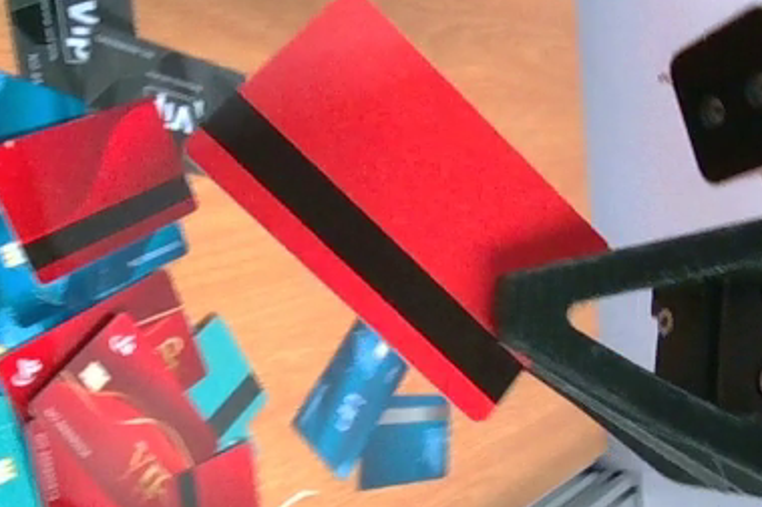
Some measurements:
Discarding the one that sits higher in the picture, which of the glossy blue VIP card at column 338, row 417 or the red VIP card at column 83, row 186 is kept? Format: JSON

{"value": "the glossy blue VIP card"}

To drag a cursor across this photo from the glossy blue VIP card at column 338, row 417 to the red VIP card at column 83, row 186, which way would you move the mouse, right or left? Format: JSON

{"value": "left"}

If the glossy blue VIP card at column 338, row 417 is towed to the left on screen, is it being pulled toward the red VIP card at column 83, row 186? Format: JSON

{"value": "yes"}

